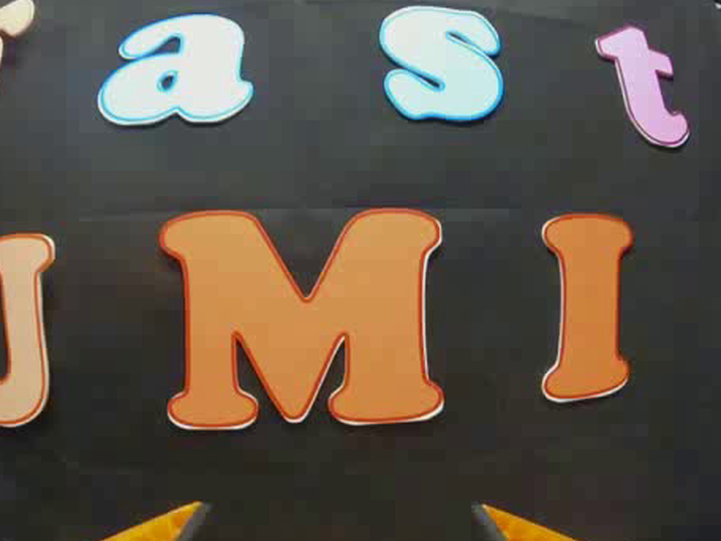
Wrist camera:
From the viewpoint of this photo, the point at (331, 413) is 69 centimetres away.
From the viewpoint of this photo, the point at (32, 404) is 62 centimetres away.
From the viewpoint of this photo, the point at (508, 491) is 71 centimetres away.
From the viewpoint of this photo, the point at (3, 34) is 66 centimetres away.
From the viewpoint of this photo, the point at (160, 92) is 69 centimetres away.
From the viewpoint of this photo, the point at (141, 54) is 69 centimetres away.
